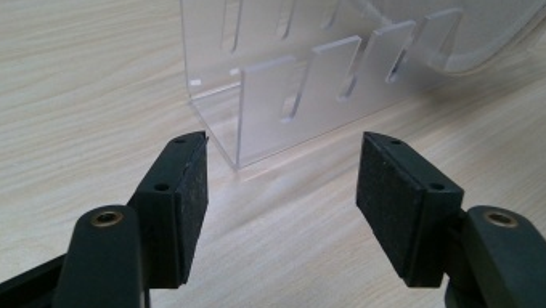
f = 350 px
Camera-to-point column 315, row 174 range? approximately 7.8 inches
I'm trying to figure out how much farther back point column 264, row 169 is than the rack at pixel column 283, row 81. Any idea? approximately 1.5 inches
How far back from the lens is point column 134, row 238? approximately 2.6 inches
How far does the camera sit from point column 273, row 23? approximately 8.5 inches
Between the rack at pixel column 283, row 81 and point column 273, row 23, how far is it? approximately 3.0 inches
